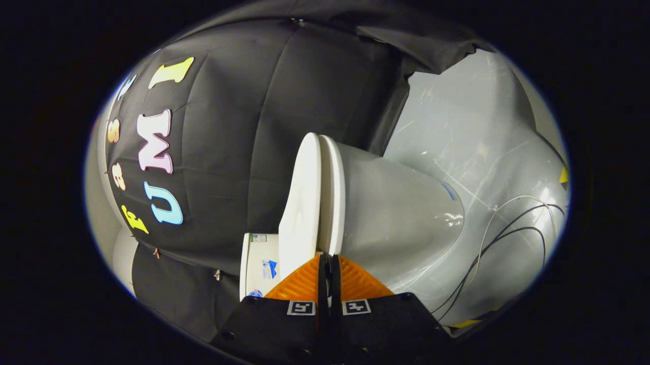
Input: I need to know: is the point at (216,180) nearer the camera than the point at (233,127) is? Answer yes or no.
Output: no
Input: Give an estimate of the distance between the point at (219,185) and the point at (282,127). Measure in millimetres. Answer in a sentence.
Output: I get 445 mm.
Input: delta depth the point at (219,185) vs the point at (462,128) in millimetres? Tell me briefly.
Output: About 317 mm further away.
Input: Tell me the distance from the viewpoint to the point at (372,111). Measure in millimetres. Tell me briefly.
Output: Somewhere near 665 mm.
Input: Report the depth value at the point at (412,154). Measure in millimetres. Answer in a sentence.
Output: I'd estimate 592 mm.
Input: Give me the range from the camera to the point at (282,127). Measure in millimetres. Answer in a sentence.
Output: The point at (282,127) sits about 623 mm away.
